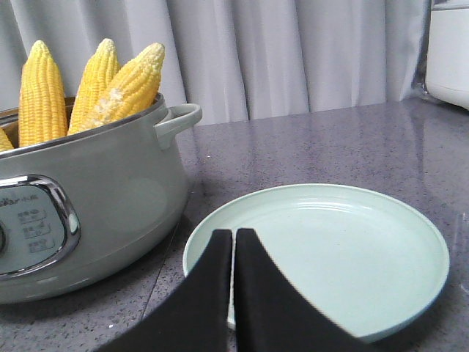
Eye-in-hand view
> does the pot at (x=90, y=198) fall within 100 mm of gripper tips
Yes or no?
No
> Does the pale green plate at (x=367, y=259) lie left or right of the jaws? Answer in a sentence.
Relative to my fingers, the pale green plate at (x=367, y=259) is on my right.
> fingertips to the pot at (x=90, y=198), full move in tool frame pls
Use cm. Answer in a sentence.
The hand-frame displacement from the fingertips to the pot at (x=90, y=198) is 10.7 cm left, 5.1 cm down and 14.8 cm forward.
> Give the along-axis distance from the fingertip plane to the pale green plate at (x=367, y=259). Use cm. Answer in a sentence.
The gripper's remaining advance to be level with the pale green plate at (x=367, y=259) is 14.1 cm.
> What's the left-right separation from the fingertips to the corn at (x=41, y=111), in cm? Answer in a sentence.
With respect to the gripper tips, the lateral displacement of the corn at (x=41, y=111) is 20.7 cm left.
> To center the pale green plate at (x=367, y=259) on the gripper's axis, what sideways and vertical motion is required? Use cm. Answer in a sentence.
The in-plane displacement from the gripper axis to the pale green plate at (x=367, y=259) amounts to 10.7 cm right and 10.3 cm down.
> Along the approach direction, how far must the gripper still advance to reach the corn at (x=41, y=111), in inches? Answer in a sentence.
To be level with the corn at (x=41, y=111), the gripper must still advance 11.6 in.
